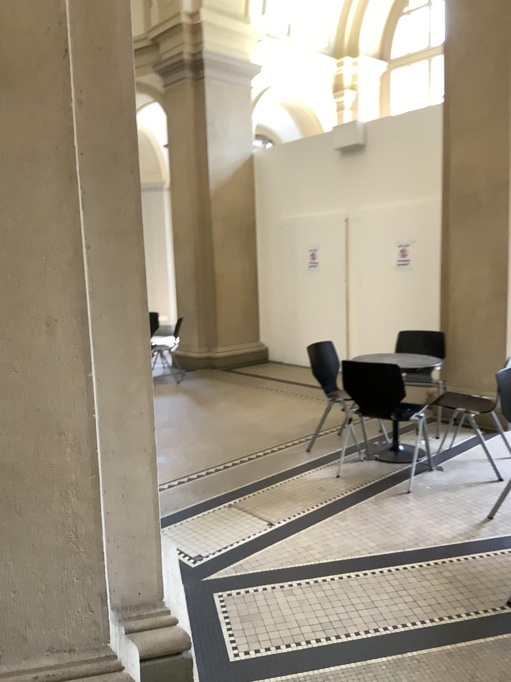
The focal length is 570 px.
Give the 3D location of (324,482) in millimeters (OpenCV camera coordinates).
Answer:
(449, 942, 3758)

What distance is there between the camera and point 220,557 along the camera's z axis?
111 inches

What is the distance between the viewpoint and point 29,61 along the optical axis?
5.04 feet

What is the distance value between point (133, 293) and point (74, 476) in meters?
0.59

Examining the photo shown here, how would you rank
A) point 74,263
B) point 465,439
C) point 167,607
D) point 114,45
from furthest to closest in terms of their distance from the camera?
point 465,439 > point 167,607 > point 114,45 > point 74,263

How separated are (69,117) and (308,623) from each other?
6.64ft

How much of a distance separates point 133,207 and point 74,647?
1.37 m

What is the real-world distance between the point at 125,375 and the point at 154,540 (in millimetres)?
579

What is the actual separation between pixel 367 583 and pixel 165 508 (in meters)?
1.36

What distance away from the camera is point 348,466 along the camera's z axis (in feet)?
13.2

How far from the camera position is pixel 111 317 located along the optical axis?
6.05 feet

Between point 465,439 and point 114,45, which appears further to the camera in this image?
point 465,439

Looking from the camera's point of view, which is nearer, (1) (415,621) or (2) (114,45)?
(2) (114,45)

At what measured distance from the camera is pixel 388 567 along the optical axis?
2662 mm

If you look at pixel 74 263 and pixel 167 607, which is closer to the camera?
pixel 74 263

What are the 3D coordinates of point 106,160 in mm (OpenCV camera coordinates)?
(-467, -557, 1777)

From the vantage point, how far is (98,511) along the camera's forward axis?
1.74 metres

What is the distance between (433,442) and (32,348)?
3515mm

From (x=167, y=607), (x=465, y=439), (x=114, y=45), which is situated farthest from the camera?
(x=465, y=439)

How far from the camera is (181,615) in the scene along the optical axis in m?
2.33

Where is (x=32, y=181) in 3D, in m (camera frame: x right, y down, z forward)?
(-0.62, -0.43, 1.57)

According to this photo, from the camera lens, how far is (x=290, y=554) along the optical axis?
2.83m

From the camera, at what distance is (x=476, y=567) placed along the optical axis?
267cm
